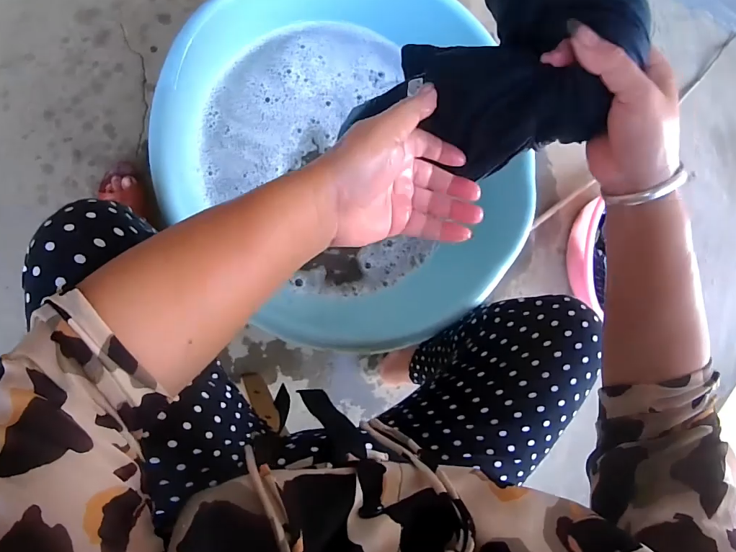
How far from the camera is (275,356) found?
72.8 cm

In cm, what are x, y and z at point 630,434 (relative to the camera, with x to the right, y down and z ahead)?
(18.0, 11.7, 25.7)

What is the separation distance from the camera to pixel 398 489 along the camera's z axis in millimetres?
225

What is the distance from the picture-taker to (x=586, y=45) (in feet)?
0.641

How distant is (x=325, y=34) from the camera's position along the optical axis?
67.1 centimetres

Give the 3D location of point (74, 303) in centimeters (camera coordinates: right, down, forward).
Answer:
(-14.6, 1.9, 18.8)

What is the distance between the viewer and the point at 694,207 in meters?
1.080

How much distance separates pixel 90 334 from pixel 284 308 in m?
0.467

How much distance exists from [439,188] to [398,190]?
0.132ft

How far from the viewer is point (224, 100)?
1.993 ft

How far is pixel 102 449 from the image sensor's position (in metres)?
0.172

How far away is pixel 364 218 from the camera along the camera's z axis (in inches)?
11.29

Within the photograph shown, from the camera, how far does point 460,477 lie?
0.739 feet

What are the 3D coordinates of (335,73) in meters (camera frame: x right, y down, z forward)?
(-0.054, -0.333, 0.681)
